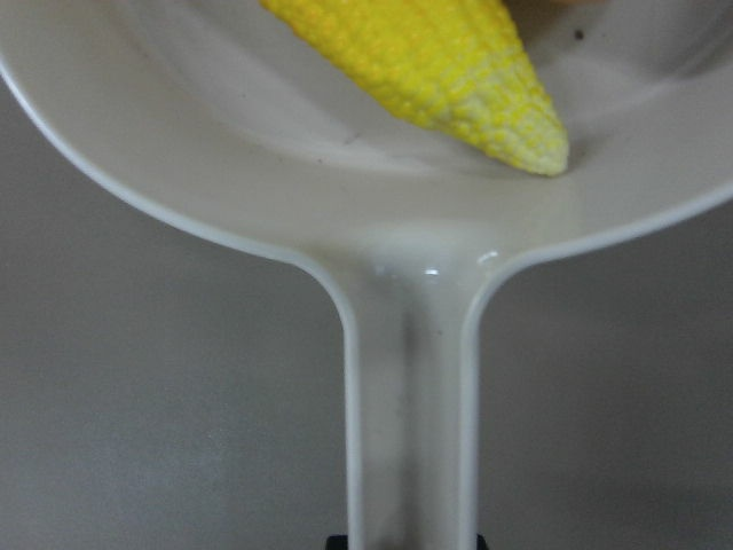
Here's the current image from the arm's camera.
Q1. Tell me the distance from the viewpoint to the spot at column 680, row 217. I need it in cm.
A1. 11.5 centimeters

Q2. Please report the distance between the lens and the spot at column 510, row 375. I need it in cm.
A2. 25.7 centimeters

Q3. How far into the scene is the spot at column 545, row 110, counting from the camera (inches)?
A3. 6.2 inches

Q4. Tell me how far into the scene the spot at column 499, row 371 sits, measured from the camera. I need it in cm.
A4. 25.8 centimeters

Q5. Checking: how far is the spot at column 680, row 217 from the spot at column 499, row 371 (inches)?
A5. 6.1 inches

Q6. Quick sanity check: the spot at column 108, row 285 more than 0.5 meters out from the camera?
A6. no

